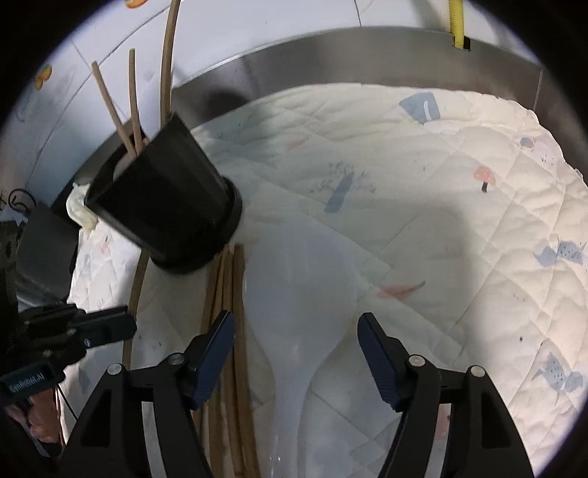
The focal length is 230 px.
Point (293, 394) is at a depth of 0.121m.
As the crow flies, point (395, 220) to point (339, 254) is 0.050m.
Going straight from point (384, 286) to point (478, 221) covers 0.097m.
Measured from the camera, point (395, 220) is 0.154m away.
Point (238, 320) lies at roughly 0.151m from the camera.
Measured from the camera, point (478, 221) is 0.132m away.
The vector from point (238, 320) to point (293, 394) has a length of 0.064m.
